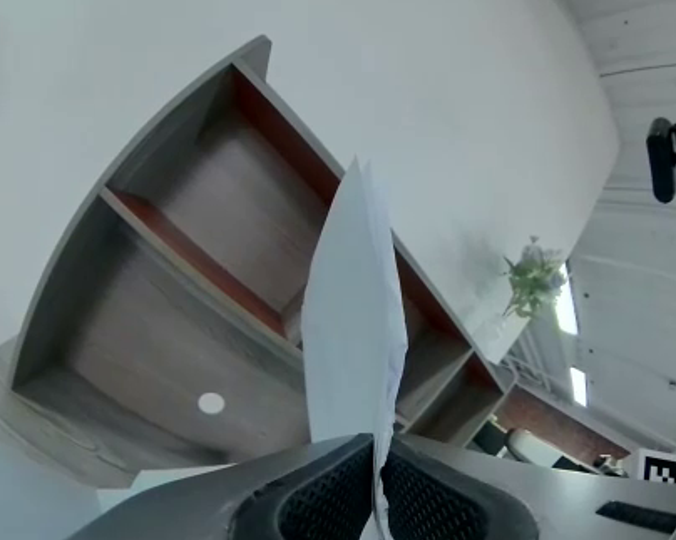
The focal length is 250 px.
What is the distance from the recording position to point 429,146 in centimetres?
50.8

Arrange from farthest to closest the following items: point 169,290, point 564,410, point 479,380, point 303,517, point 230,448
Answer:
1. point 564,410
2. point 479,380
3. point 230,448
4. point 169,290
5. point 303,517

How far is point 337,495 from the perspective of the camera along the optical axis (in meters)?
0.07

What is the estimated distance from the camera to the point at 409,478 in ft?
0.23

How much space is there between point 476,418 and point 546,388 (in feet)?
16.24

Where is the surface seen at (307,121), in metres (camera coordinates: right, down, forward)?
(-0.058, -0.263, 0.428)

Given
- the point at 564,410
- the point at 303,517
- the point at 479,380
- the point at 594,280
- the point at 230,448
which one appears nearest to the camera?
the point at 303,517

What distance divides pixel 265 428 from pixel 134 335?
1.042 feet

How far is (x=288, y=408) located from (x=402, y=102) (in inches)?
26.70

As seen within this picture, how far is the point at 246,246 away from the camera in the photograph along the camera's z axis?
425 mm

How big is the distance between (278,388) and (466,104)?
0.77 m

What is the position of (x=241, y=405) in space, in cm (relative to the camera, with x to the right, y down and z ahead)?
(-19.9, 26.4, 45.0)

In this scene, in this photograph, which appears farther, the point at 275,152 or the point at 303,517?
the point at 275,152

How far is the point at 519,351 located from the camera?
3658mm

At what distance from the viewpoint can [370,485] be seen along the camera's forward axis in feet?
0.27

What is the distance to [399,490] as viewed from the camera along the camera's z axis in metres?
0.07

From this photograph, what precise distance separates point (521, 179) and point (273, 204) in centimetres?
67.3

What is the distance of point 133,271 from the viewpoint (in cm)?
36.3

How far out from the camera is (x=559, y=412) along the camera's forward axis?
10.651 feet

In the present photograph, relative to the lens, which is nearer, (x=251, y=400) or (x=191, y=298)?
(x=191, y=298)

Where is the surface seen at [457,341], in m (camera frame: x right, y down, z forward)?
(0.258, 0.152, 0.492)

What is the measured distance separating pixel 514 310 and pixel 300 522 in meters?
0.66

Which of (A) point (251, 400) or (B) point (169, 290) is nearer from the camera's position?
(B) point (169, 290)
